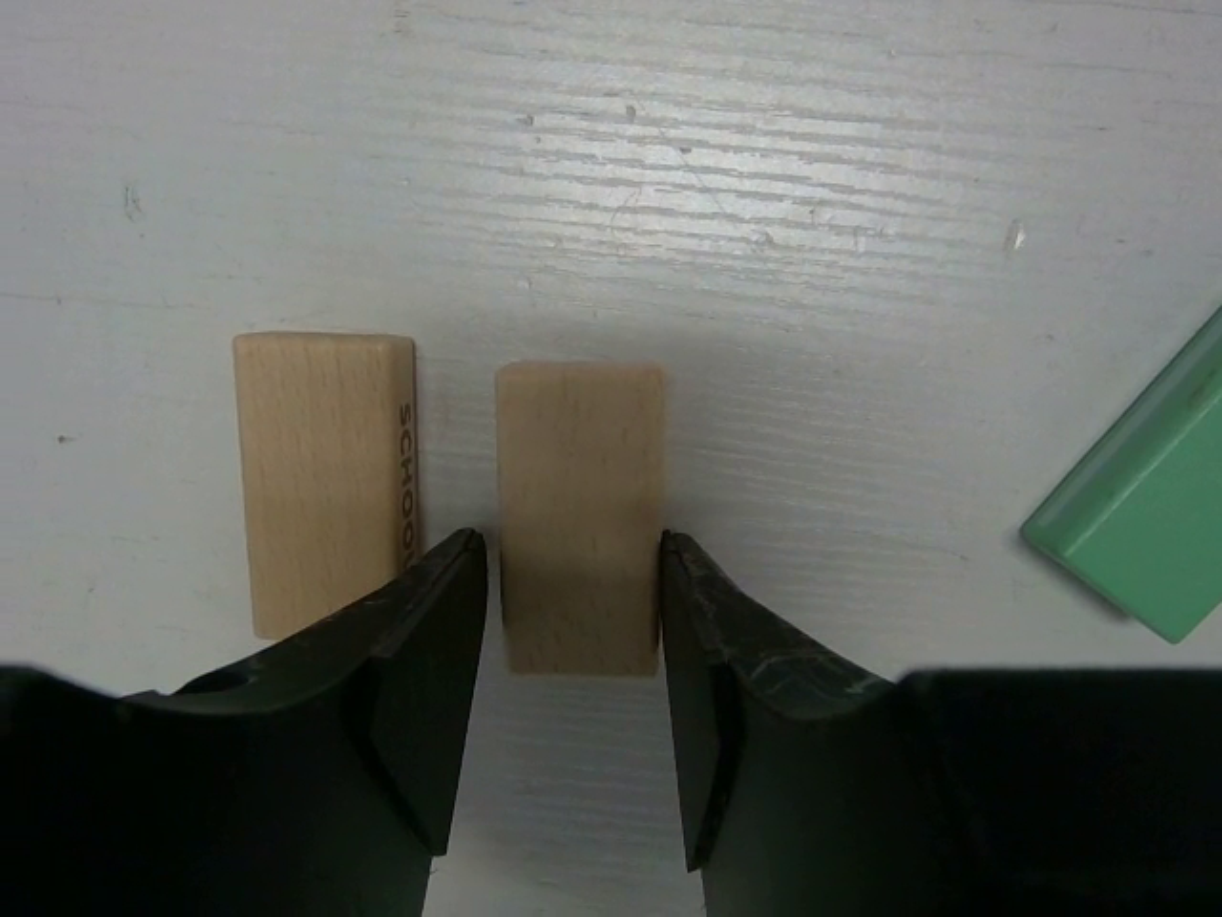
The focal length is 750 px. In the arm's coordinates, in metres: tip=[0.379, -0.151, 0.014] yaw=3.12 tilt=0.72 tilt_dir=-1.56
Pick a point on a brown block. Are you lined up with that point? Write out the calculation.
Brown block: pixel (579, 425)
Going straight down, the gripper lands at: (569, 550)
Gap right in the image ≈ 0.003 m
Gap up in the image ≈ 0.026 m
Image right, in the arm's axes = (cos(yaw), sin(yaw)) = (cos(3.12), sin(3.12)) = (-1.000, 0.022)
Image up, in the arm's axes = (-sin(yaw), cos(yaw)) = (-0.022, -1.000)
Move = gap right × image right + gap up × image up = 0.003 × (-1.000, 0.022) + 0.026 × (-0.022, -1.000) = (-0.004, -0.026) m
New position = tip + move = (0.379, -0.151) + (-0.004, -0.026) = (0.375, -0.177) m
Length of the move = √((-0.004)² + (-0.026)²) = 0.026 m
Lined up (within 0.02 m)? 0.026 ≥ 0.02, so no
